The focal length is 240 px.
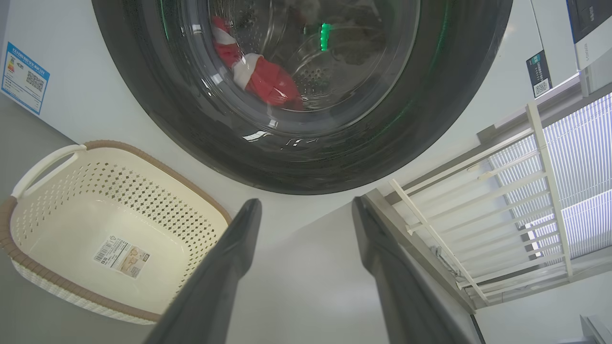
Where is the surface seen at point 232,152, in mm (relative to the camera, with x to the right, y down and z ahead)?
(-117, -20, 374)

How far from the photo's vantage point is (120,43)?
287 mm

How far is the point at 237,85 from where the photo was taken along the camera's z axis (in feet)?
1.358

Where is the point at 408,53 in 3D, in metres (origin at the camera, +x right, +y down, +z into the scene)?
(0.136, -0.147, 0.304)

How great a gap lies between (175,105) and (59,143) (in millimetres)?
320

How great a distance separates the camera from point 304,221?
52.6 centimetres

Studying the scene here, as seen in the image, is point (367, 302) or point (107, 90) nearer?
point (107, 90)

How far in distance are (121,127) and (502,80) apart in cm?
61.5

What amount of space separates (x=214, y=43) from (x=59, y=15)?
21.2 centimetres

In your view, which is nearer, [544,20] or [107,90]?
[544,20]

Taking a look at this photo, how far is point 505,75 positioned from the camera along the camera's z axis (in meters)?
0.311

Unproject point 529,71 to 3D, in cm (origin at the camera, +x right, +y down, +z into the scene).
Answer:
(31.0, -12.9, 30.5)

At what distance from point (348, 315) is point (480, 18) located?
2.982 feet

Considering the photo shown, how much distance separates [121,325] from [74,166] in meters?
0.273

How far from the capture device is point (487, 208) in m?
1.417

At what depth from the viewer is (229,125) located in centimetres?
36.8

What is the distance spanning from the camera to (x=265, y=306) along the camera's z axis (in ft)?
1.955

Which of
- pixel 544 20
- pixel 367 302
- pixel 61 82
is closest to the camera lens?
pixel 544 20

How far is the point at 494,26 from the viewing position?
0.245m

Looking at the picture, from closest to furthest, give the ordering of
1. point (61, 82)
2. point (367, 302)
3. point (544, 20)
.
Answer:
1. point (544, 20)
2. point (61, 82)
3. point (367, 302)

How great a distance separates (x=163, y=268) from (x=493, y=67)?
0.654 meters

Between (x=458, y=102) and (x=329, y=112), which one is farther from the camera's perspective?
(x=329, y=112)

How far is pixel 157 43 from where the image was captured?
294 mm
